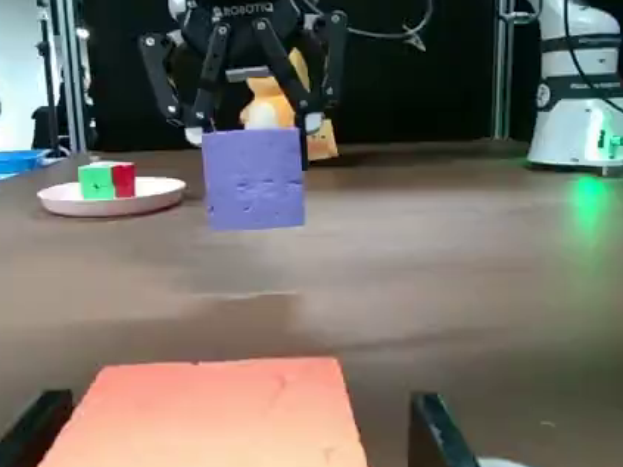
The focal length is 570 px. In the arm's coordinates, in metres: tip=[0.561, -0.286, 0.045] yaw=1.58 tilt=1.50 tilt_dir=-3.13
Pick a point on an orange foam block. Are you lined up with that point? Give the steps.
Orange foam block: at (178, 460)
Where the gripper would land, going straight down: (244, 399)
Gap right in the image ≈ -0.008 m
Gap up in the image ≈ -0.044 m
Image right, in the arm's axes = (cos(yaw), sin(yaw)) = (cos(1.58), sin(1.58)) = (-0.009, 1.000)
Image up, in the arm's axes = (-sin(yaw), cos(yaw)) = (-1.000, -0.009)
Move = gap right × image right + gap up × image up = -0.008 × (-0.009, 1.000) + (-0.044) × (-1.000, -0.009) = (0.044, -0.008) m
Goal = tip + move = (0.561, -0.286) + (0.044, -0.008) = (0.605, -0.294) m
Length of the move = √(0.044² + (-0.008)²) = 0.045 m
Lined up (within 0.02 m)? 0.045 ≥ 0.02, so no
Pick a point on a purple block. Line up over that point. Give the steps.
Purple block: at (254, 177)
Where the gripper would land, going straight down: (244, 399)
Gap right in the image ≈ -0.004 m
Gap up in the image ≈ 0.173 m
Image right, in the arm's axes = (cos(yaw), sin(yaw)) = (cos(1.58), sin(1.58)) = (-0.009, 1.000)
Image up, in the arm's axes = (-sin(yaw), cos(yaw)) = (-1.000, -0.009)
Move = gap right × image right + gap up × image up = -0.004 × (-0.009, 1.000) + 0.173 × (-1.000, -0.009) = (-0.173, -0.006) m
Goal = tip + move = (0.561, -0.286) + (-0.173, -0.006) = (0.388, -0.292) m
Length of the move = √((-0.173)² + (-0.006)²) = 0.173 m
Already lined up (within 0.02 m)? 0.173 ≥ 0.02, so no
